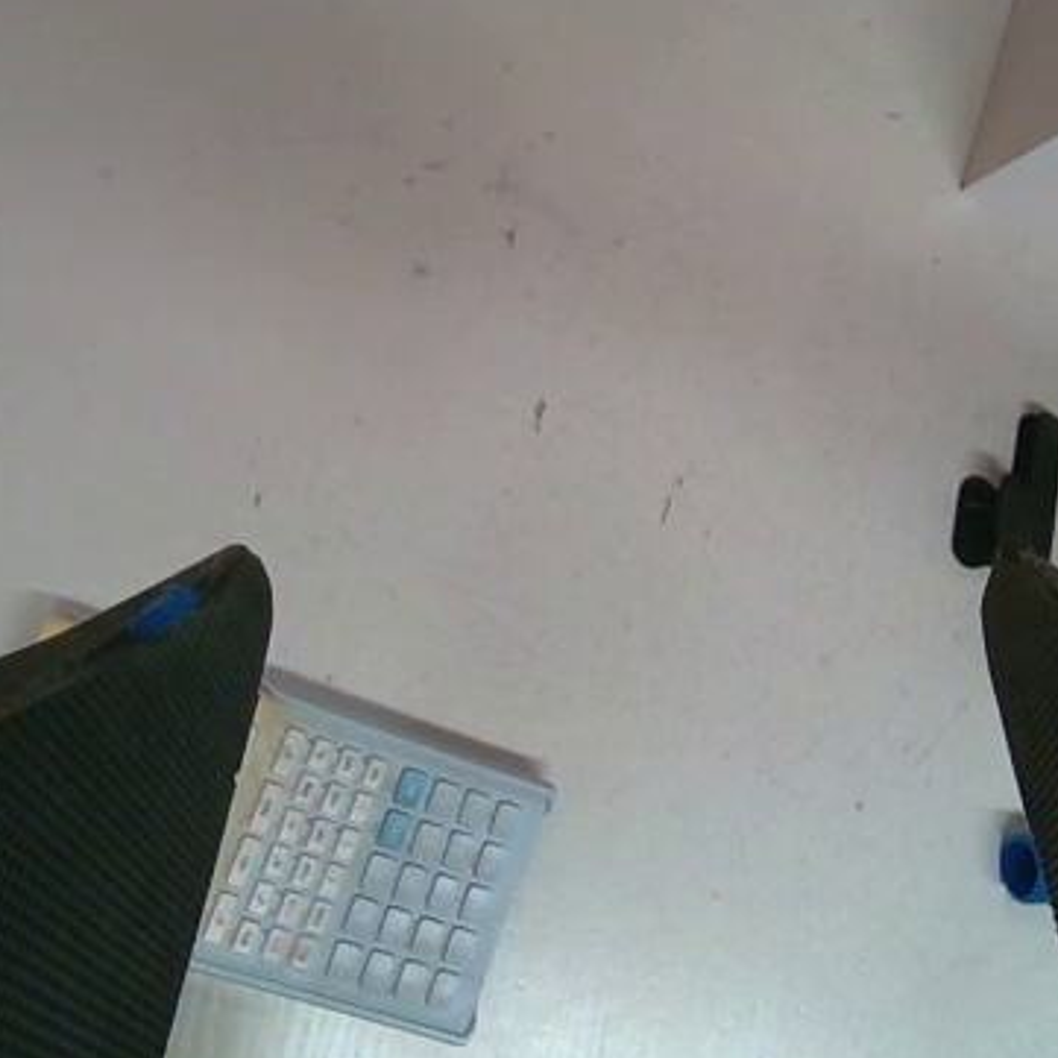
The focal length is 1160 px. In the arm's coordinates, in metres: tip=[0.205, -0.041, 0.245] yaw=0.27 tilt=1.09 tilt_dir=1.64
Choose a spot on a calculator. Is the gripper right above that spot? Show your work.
Calculator: pixel (379, 845)
Where the gripper would land: (367, 616)
Offset right in the picture ≈ 0.005 m
Offset up in the picture ≈ -0.069 m
Picture right, in the arm's axes = (cos(yaw), sin(yaw)) = (cos(0.27), sin(0.27)) = (0.964, 0.267)
Picture up, in the arm's axes = (-sin(yaw), cos(yaw)) = (-0.267, 0.964)
Move = offset right * picture right + offset up * picture up = 0.005 * (0.964, 0.267) + (-0.069) * (-0.267, 0.964) = (0.023, -0.065) m
New position = tip + move = (0.205, -0.041) + (0.023, -0.065) = (0.228, -0.106) m
Length of the move = sqrt(0.023^2 + (-0.065)^2) = 0.069 m
Lined up (within 0.02 m)? 0.069 >= 0.02, so no
